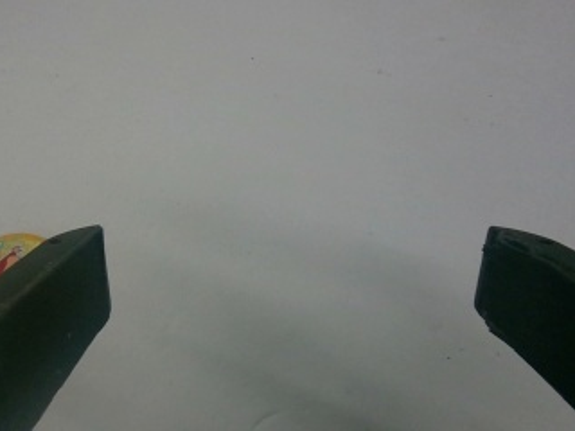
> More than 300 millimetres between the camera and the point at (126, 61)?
no
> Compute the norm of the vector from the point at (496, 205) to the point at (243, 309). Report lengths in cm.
approx 12 centimetres
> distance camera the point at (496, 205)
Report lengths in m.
The depth is 0.18 metres.
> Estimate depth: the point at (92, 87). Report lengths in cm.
Roughly 21 centimetres.
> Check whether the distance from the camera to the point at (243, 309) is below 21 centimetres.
yes
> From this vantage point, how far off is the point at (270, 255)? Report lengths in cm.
Close to 16 centimetres.
